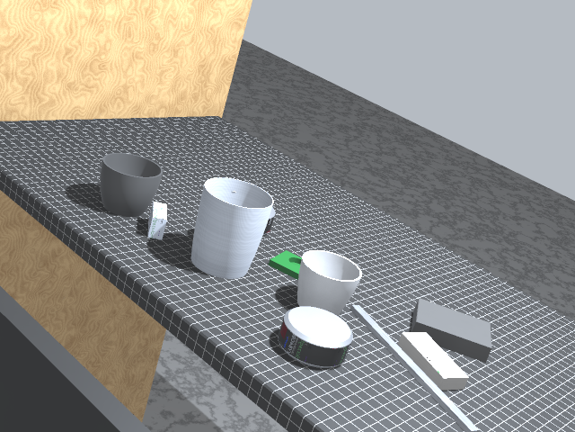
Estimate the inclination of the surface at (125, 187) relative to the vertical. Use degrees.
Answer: 4 deg
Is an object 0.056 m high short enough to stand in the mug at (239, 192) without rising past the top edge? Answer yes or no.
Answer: yes
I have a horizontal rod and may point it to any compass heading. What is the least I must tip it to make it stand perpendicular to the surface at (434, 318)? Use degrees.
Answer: 90 deg
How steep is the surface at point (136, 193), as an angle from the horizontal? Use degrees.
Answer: 83 deg
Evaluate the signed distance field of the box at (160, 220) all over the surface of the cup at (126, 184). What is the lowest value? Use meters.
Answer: 0.008 m
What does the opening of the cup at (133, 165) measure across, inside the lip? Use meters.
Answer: 0.080 m
